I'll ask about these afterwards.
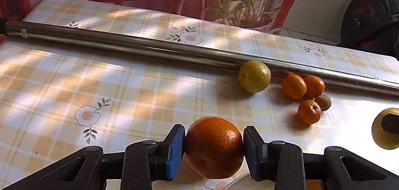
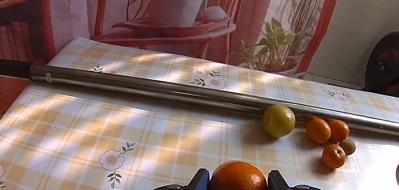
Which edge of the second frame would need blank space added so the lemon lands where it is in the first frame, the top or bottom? Bottom
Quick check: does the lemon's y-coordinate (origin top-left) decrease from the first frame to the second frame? No
